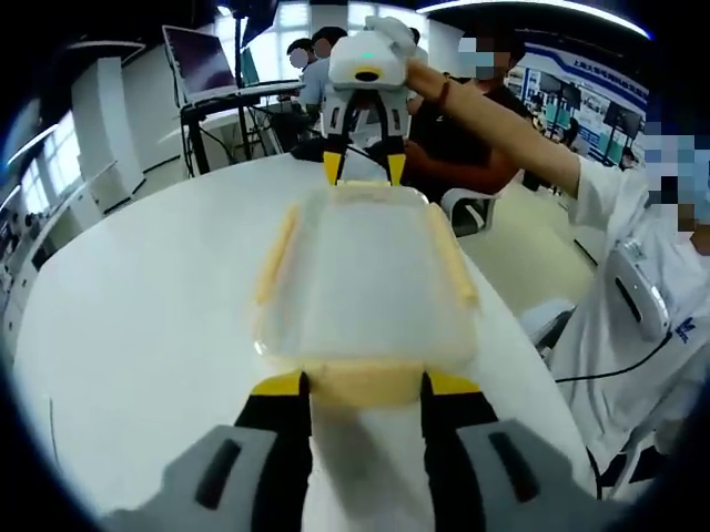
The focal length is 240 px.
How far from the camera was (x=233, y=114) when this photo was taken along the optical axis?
1080mm

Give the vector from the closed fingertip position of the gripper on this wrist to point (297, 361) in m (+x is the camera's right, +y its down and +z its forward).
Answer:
(-0.035, 0.007, 0.003)

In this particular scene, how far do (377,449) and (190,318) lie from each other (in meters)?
0.171

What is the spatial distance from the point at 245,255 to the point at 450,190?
601 millimetres

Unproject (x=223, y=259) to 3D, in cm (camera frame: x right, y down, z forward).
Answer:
(-13.4, -0.5, 19.9)

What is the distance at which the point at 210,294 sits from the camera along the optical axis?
171 mm

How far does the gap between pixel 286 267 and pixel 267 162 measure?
29.3 centimetres

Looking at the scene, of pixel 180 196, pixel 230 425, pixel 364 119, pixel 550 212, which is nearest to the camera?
pixel 230 425

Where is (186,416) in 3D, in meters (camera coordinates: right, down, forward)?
(-0.118, 0.102, 0.099)

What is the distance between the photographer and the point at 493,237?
1.407 metres

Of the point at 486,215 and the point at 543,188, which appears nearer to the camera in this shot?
the point at 486,215

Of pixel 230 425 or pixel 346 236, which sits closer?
pixel 230 425

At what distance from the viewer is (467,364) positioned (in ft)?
0.443

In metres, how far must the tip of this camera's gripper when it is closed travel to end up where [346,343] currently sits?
0.014

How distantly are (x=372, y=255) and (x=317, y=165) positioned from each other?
0.234m

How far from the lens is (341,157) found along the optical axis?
0.246m

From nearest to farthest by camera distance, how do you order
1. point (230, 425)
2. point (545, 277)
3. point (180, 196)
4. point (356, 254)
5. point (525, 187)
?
1. point (230, 425)
2. point (356, 254)
3. point (180, 196)
4. point (545, 277)
5. point (525, 187)

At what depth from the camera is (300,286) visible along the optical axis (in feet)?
0.549

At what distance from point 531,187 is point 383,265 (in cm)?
285.6

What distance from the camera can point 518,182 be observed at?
2.157 meters

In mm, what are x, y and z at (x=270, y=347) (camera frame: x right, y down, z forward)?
(-58, 52, 134)

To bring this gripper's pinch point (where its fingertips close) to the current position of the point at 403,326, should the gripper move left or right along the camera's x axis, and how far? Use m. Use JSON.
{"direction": "right", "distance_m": 0.030}

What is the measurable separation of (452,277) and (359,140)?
109.1 centimetres

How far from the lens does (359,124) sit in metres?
1.046

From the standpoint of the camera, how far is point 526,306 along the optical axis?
101.3 centimetres

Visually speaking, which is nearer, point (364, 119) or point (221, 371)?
point (221, 371)

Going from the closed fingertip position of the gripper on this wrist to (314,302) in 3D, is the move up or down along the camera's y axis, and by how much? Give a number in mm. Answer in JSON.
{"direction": "up", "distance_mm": 25}
